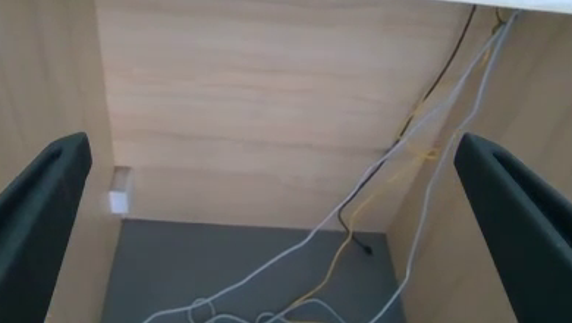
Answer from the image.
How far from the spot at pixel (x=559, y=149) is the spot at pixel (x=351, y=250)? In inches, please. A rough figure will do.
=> approx. 25 in
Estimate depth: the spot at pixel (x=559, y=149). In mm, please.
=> approx. 778 mm
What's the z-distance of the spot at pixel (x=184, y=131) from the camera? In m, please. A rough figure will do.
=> approx. 1.07 m
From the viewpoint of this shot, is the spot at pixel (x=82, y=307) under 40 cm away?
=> no
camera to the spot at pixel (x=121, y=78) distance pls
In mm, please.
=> approx. 965 mm
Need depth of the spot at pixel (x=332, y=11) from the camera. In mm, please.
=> approx. 901 mm
